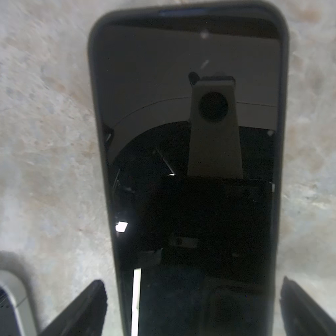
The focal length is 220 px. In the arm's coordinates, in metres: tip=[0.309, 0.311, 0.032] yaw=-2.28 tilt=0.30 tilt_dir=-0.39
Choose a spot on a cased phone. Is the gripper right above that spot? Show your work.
Cased phone: at (191, 172)
Where the gripper would land: (193, 271)
Error right in the picture ≈ -0.001 m
Error up in the picture ≈ 0.046 m
Picture right, in the arm's axes = (cos(yaw), sin(yaw)) = (cos(-2.28), sin(-2.28)) = (-0.651, -0.759)
Picture up, in the arm's axes = (-sin(yaw), cos(yaw)) = (0.759, -0.651)
Move = error right × picture right + error up × picture up = -0.001 × (-0.651, -0.759) + 0.046 × (0.759, -0.651) = (0.036, -0.029) m
Goal = tip + move = (0.309, 0.311) + (0.036, -0.029) = (0.345, 0.282) m
Distance to move = √(0.036² + (-0.029)²) = 0.046 m
Lined up (within 0.02 m)? 0.046 ≥ 0.02, so no
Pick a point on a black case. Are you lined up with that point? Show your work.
Black case: at (97, 121)
Where the gripper would land: (193, 271)
Error right in the picture ≈ -0.043 m
Error up in the picture ≈ 0.067 m
Picture right, in the arm's axes = (cos(yaw), sin(yaw)) = (cos(-2.28), sin(-2.28)) = (-0.651, -0.759)
Picture up, in the arm's axes = (-sin(yaw), cos(yaw)) = (0.759, -0.651)
Move = error right × picture right + error up × picture up = -0.043 × (-0.651, -0.759) + 0.067 × (0.759, -0.651) = (0.079, -0.011) m
Goal = tip + move = (0.309, 0.311) + (0.079, -0.011) = (0.388, 0.300) m
Distance to move = √(0.079² + (-0.011)²) = 0.080 m
Lined up (within 0.02 m)? 0.080 ≥ 0.02, so no
